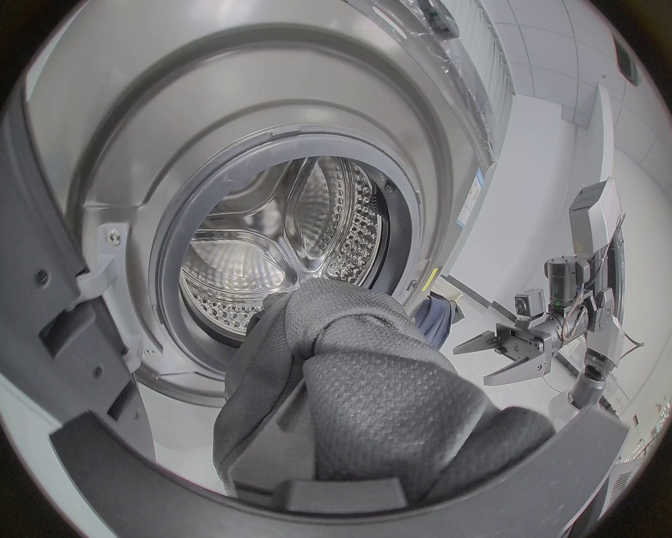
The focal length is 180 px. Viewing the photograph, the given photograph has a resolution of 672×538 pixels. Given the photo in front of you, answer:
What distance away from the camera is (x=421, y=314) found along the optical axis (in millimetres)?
579

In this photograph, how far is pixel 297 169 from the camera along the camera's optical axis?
37.8 centimetres

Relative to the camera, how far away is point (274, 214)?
1.311 ft

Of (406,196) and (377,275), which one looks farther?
(377,275)

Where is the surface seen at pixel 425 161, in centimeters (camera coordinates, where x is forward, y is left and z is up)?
(17.8, -10.3, 12.3)

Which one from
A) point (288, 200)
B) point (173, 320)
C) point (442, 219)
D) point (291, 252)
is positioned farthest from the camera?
point (291, 252)

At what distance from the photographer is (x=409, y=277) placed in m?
0.283

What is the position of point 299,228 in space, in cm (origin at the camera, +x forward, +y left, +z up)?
(46.2, 9.5, 10.3)

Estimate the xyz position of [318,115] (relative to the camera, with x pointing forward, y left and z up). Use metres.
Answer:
(0.103, 0.012, 0.106)

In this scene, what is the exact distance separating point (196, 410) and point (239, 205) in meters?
0.373

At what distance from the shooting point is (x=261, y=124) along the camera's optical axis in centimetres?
8.9

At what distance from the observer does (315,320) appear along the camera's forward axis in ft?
0.316

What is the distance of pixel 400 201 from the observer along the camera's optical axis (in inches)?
7.85

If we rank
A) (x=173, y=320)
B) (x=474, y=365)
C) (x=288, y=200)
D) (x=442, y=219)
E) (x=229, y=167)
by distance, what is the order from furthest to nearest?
1. (x=474, y=365)
2. (x=288, y=200)
3. (x=442, y=219)
4. (x=173, y=320)
5. (x=229, y=167)

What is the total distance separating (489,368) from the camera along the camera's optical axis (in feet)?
2.741

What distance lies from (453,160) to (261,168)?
234 mm

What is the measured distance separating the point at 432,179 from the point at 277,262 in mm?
411

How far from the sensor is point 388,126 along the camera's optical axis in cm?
13.3

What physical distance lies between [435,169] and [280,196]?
0.312 metres

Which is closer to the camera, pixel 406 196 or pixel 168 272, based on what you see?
pixel 168 272

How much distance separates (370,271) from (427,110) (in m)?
0.265

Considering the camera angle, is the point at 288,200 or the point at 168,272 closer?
the point at 168,272

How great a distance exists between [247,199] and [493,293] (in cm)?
250.4
